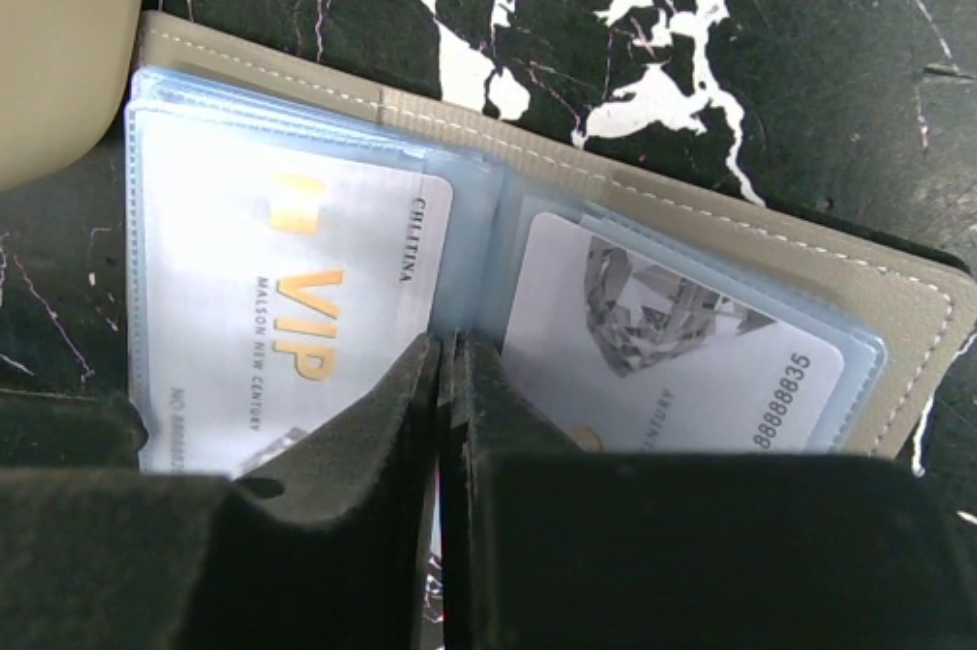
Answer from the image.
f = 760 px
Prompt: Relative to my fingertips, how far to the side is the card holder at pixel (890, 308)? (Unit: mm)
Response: 71 mm to the right.

